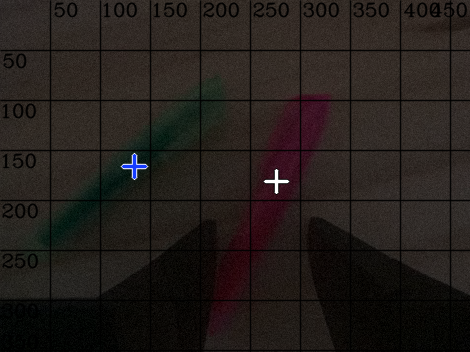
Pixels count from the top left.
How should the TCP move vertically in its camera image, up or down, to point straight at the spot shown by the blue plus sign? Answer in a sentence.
Camera frame says up.
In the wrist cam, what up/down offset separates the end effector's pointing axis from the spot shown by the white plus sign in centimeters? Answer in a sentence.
The spot shown by the white plus sign is 1.7 centimetres up.
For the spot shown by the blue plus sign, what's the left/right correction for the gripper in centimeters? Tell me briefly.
4.6 centimetres left.
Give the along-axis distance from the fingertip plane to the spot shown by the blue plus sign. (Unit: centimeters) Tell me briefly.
Still 0.8 centimetres.
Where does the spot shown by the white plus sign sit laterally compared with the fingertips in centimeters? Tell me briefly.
Maybe 0.3 centimetres right.
